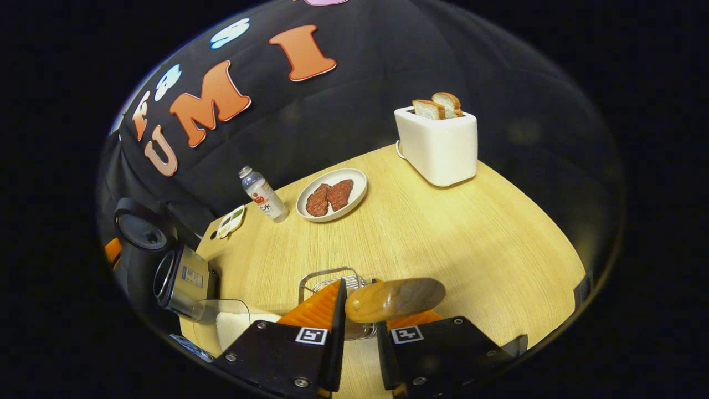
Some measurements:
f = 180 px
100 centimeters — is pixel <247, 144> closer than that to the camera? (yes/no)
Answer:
Yes
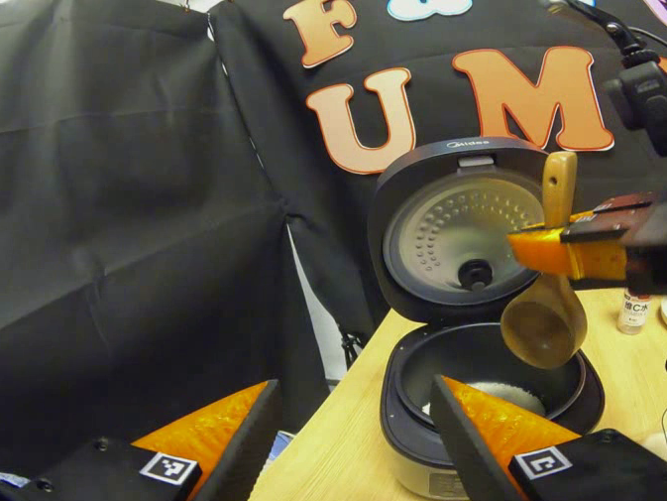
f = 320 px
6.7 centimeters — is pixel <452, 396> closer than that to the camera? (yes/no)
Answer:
No
